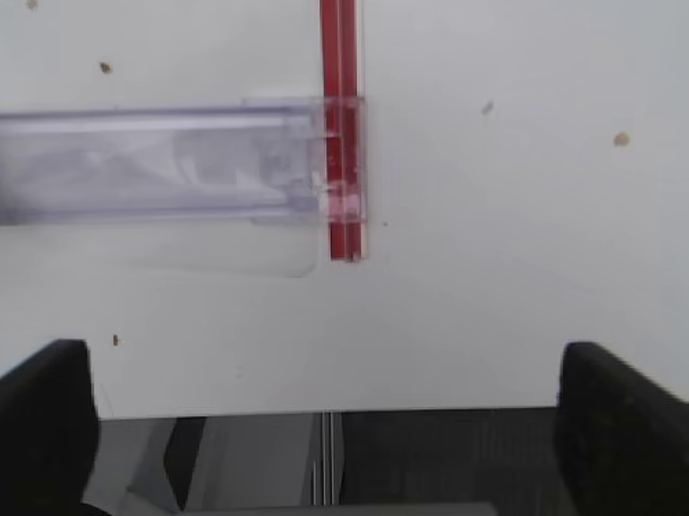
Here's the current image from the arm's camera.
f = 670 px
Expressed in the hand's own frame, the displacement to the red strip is 0 inches to the right, 0 inches up and 4 inches forward.
